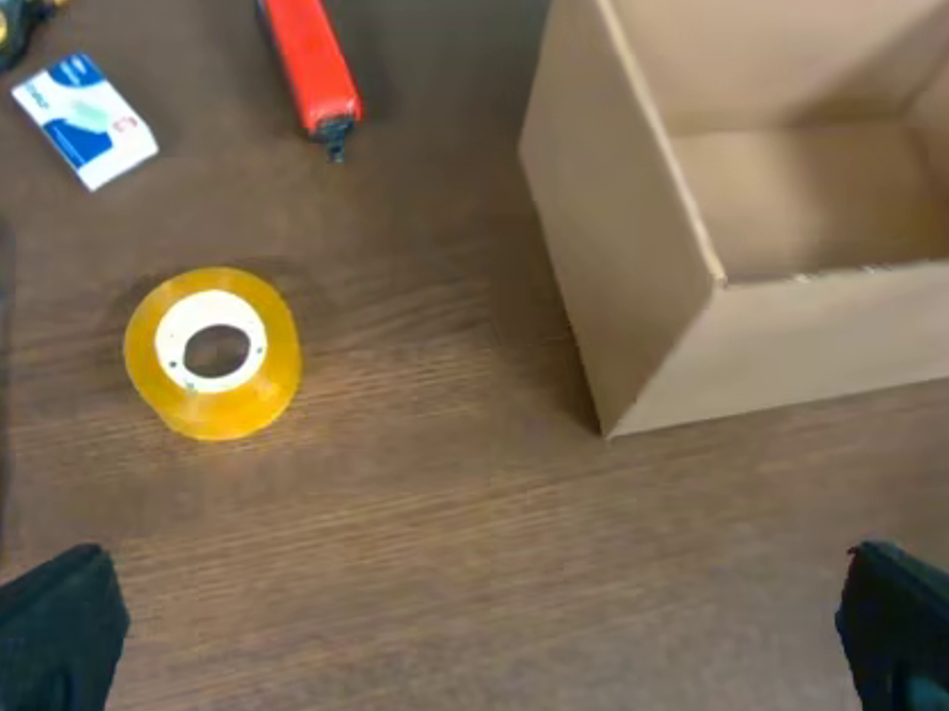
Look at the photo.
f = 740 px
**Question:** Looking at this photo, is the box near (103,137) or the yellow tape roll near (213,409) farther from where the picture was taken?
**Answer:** The box is deeper.

